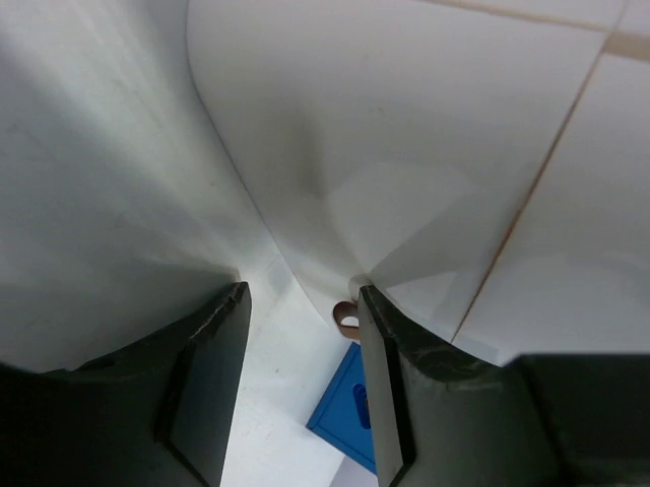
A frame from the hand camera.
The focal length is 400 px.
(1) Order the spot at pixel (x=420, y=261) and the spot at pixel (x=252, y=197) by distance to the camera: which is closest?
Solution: Pretty sure it's the spot at pixel (x=420, y=261).
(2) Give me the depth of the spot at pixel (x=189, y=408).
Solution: It's roughly 8.3 centimeters from the lens.
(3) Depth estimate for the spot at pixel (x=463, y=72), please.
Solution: About 6.5 centimeters from the camera.
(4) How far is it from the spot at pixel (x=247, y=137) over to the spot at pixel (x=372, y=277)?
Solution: Roughly 6.2 centimeters in a straight line.
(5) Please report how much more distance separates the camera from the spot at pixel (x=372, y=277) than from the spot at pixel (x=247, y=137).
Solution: Approximately 2.9 centimeters.
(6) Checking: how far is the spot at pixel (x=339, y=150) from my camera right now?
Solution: 9.4 centimeters from the camera.
